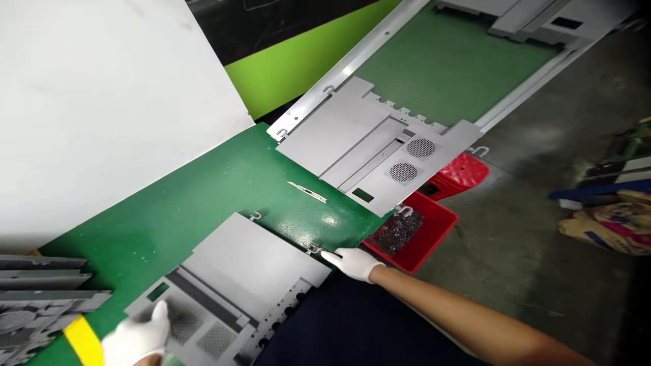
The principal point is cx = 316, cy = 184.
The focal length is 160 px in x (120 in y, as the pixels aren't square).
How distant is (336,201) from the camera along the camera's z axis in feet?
1.861

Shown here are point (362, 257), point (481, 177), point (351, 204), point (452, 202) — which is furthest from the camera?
point (452, 202)

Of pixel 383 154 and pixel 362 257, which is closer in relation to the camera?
pixel 362 257

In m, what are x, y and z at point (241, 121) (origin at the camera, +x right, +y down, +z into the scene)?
(-0.295, -0.332, 0.641)

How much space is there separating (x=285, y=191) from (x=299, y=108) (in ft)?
1.197

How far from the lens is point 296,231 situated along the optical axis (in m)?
0.530

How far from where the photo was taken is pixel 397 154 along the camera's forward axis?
1.379 feet

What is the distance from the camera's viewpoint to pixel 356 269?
0.360 meters

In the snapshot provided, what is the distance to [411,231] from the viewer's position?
4.143 ft

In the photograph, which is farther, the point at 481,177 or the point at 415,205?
the point at 415,205

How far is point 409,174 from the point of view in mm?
409

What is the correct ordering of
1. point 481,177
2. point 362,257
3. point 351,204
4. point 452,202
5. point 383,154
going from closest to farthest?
point 362,257 → point 383,154 → point 351,204 → point 481,177 → point 452,202

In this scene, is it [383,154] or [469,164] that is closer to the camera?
[383,154]

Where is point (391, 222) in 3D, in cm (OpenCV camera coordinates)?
(61.0, 41.3, 131.1)

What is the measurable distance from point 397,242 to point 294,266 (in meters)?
1.097

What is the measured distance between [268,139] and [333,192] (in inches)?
15.70

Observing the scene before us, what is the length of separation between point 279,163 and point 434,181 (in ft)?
3.209

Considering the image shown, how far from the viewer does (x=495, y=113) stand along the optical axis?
1.345 ft

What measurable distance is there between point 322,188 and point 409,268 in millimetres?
959

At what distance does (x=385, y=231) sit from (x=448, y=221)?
0.432 meters

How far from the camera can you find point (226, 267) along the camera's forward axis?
44.7 centimetres

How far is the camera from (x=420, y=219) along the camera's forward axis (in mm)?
1319

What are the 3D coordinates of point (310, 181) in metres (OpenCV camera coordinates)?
(-0.019, -0.012, 0.598)
